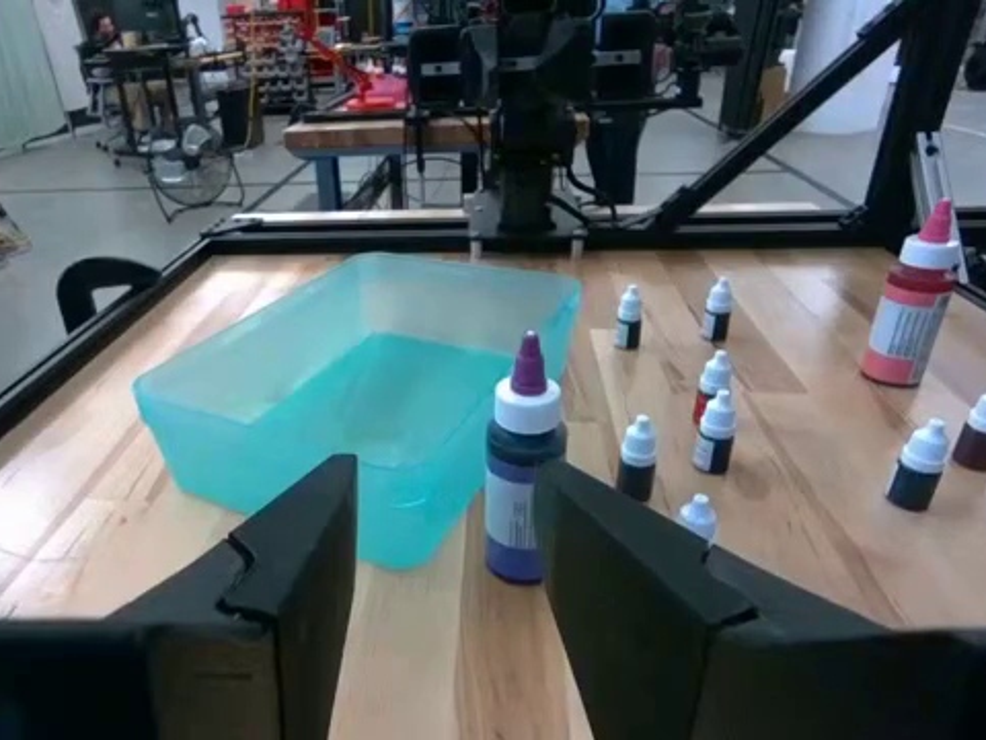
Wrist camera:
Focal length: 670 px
Sweeping your eyes across this photo in one direction, from which side, left or right, should you start so that the purple-topped bottle seen at (526, 430) is seen before the white cap seen at (923, 453)?
left
A speaker who always confuses left and right asks for 'the left one' of the purple-topped bottle seen at (526, 430) and the white cap seen at (923, 453) in this picture. Which do they actually want, the white cap seen at (923, 453) or the purple-topped bottle seen at (526, 430)?
the white cap
